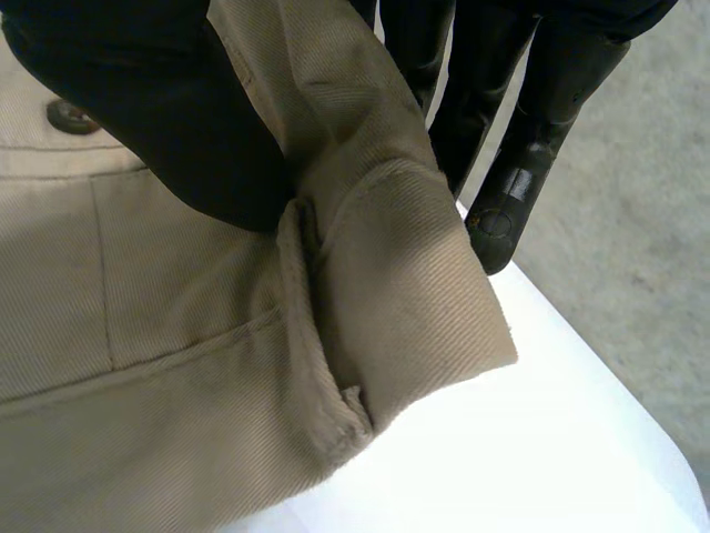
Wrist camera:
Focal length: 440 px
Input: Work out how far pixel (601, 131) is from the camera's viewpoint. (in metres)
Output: 0.558 m
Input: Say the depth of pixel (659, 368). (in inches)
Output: 23.4 in
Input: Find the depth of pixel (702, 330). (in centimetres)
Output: 56.1 cm
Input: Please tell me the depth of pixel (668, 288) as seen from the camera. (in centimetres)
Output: 56.7 cm
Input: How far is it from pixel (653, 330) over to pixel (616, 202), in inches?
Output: 7.2 in
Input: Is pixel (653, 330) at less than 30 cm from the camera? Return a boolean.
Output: false
